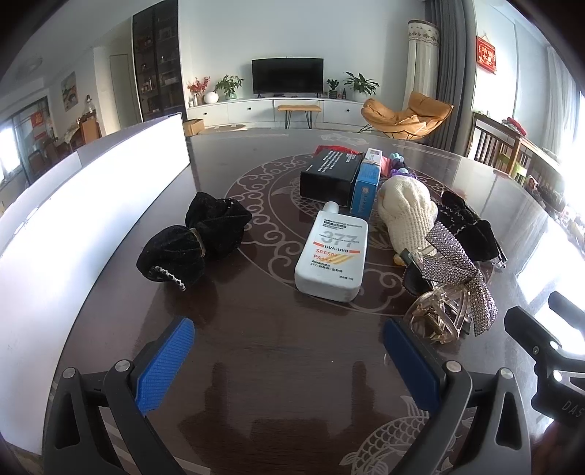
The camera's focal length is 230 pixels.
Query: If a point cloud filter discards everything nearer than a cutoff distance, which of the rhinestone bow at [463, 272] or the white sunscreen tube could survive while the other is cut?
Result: The white sunscreen tube.
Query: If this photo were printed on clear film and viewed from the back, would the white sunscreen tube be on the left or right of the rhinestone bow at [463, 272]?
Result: Right.
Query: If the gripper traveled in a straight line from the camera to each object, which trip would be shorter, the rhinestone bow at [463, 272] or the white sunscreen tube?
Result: The rhinestone bow.
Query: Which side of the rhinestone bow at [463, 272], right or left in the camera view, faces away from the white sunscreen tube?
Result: Right.
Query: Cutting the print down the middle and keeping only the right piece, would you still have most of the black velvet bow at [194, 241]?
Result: No.
